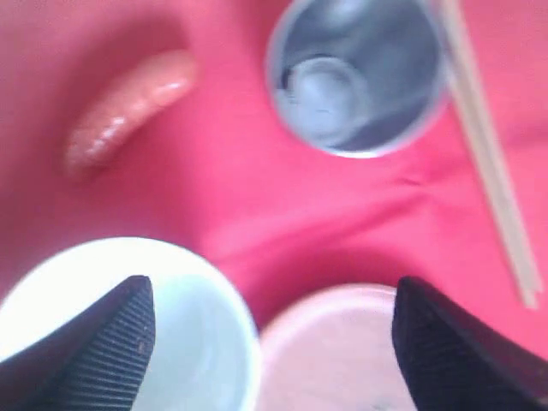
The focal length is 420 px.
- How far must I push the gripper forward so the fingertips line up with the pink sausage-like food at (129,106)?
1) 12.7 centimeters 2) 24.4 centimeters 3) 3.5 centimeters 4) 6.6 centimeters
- 1)
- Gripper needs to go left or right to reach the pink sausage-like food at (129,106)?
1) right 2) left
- 2)
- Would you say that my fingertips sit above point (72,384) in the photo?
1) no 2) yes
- 2)
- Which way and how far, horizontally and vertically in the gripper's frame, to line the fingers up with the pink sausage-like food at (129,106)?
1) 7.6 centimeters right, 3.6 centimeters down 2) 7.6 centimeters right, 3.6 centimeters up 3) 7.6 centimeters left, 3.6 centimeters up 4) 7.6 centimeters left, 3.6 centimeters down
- 3)
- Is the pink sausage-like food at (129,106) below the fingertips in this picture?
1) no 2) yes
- 1)
